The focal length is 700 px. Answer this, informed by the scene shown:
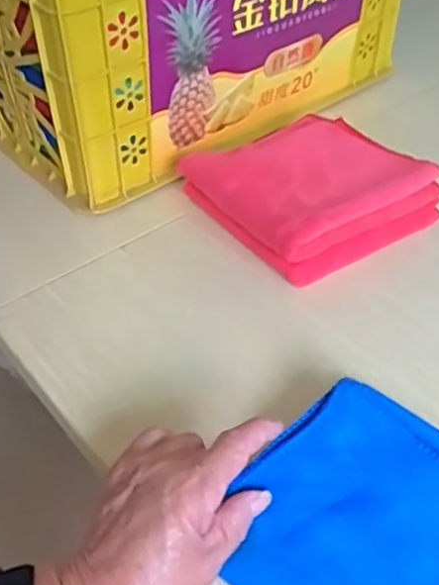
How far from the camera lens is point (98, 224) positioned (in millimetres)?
668

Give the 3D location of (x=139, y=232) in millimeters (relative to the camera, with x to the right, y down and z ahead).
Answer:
(-75, -57, 646)

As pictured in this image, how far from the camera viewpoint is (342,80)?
2.815ft

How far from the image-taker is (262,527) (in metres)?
0.412

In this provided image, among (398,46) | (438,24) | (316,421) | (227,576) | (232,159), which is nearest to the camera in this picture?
(227,576)

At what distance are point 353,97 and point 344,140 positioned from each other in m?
0.206

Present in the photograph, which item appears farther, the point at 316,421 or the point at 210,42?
the point at 210,42

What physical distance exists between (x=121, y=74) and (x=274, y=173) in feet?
0.543

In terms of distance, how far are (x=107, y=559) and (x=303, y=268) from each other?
11.64 inches

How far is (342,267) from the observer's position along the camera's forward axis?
23.91 inches

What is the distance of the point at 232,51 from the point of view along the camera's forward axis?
2.289 feet

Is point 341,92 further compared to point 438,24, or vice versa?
point 438,24

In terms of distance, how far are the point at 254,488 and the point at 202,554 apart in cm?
5.6

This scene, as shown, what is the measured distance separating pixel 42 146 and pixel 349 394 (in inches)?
17.19

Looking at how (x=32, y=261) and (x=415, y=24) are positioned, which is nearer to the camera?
(x=32, y=261)

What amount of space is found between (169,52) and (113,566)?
0.457m

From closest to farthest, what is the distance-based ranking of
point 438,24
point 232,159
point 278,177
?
point 278,177 < point 232,159 < point 438,24

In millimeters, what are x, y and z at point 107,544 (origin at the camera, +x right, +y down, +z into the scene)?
(-60, 133, 375)

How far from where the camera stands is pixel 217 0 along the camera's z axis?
2.125 ft

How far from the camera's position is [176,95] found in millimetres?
672

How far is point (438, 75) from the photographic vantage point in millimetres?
902

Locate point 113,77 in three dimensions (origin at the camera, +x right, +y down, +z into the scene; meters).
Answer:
(-0.096, -0.195, 0.616)

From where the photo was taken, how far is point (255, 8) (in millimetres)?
681
